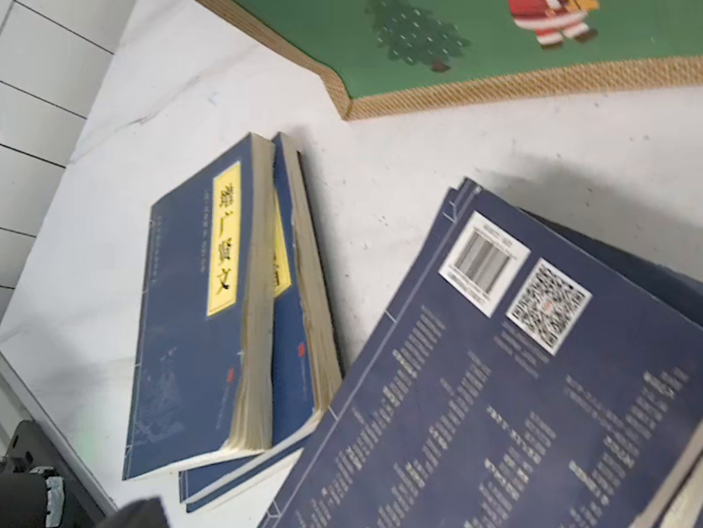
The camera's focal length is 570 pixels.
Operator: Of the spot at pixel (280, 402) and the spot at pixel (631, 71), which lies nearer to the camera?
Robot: The spot at pixel (631, 71)
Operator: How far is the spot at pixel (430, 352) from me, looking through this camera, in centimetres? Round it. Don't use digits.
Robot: Twenty-four centimetres
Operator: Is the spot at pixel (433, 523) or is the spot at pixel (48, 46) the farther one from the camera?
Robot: The spot at pixel (48, 46)
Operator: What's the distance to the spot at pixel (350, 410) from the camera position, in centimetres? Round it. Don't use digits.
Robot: Twenty-six centimetres
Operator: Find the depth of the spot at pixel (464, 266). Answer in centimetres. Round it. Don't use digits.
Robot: Twenty-three centimetres
